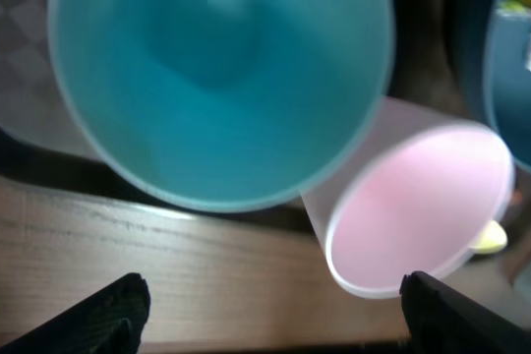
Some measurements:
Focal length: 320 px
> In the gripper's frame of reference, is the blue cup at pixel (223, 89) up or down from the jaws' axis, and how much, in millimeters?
Go 44 mm up.
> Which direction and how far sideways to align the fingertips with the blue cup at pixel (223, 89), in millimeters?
Maybe 22 mm to the left.
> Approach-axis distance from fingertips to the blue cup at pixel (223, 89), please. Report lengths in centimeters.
I'd say 7.9 cm.
